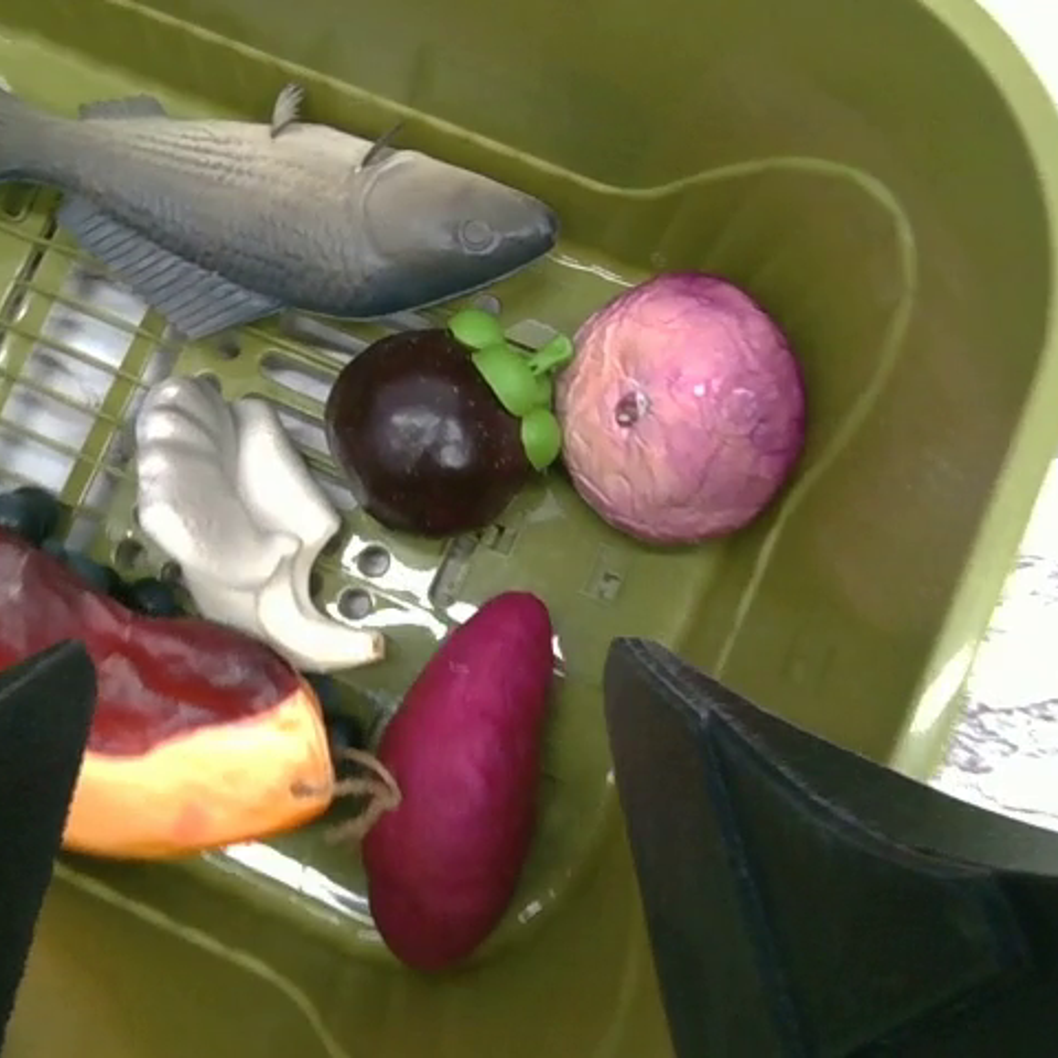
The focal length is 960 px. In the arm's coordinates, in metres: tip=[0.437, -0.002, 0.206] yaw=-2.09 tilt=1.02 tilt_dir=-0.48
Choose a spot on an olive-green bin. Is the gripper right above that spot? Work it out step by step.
Olive-green bin: pixel (810, 148)
Spot straight below the gripper: (394, 668)
Offset right in the picture: about 0.103 m
Offset up in the picture: about 0.121 m
Picture right, in the arm's axes = (cos(yaw), sin(yaw)) = (cos(-2.09), sin(-2.09)) = (-0.496, -0.868)
Picture up, in the arm's axes = (-sin(yaw), cos(yaw)) = (0.868, -0.496)
Move = offset right * picture right + offset up * picture up = 0.103 * (-0.496, -0.868) + 0.121 * (0.868, -0.496) = (0.054, -0.149) m
New position = tip + move = (0.437, -0.002) + (0.054, -0.149) = (0.491, -0.151) m
Length of the move = sqrt(0.054^2 + (-0.149)^2) = 0.158 m
Lined up (within 0.02 m)? 0.158 >= 0.02, so no
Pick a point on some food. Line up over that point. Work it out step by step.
Food: pixel (679, 406)
Spot straight below the gripper: (394, 668)
Offset right in the picture: about 0.080 m
Offset up in the picture: about 0.068 m
Picture right, in the arm's axes = (cos(yaw), sin(yaw)) = (cos(-2.09), sin(-2.09)) = (-0.496, -0.868)
Picture up, in the arm's axes = (-sin(yaw), cos(yaw)) = (0.868, -0.496)
Move = offset right * picture right + offset up * picture up = 0.080 * (-0.496, -0.868) + 0.068 * (0.868, -0.496) = (0.019, -0.103) m
New position = tip + move = (0.437, -0.002) + (0.019, -0.103) = (0.456, -0.105) m
Length of the move = sqrt(0.019^2 + (-0.103)^2) = 0.105 m
Lined up before the move (within 0.02 m)? 0.105 >= 0.02, so no
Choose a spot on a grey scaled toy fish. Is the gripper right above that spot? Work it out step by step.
Grey scaled toy fish: pixel (252, 219)
Spot straight below the gripper: (394, 668)
Offset right in the picture: about -0.042 m
Offset up in the picture: about 0.138 m
Picture right, in the arm's axes = (cos(yaw), sin(yaw)) = (cos(-2.09), sin(-2.09)) = (-0.496, -0.868)
Picture up, in the arm's axes = (-sin(yaw), cos(yaw)) = (0.868, -0.496)
Move = offset right * picture right + offset up * picture up = -0.042 * (-0.496, -0.868) + 0.138 * (0.868, -0.496) = (0.141, -0.032) m
New position = tip + move = (0.437, -0.002) + (0.141, -0.032) = (0.578, -0.034) m
Length of the move = sqrt(0.141^2 + (-0.032)^2) = 0.145 m
Lined up (within 0.02 m)? 0.145 >= 0.02, so no
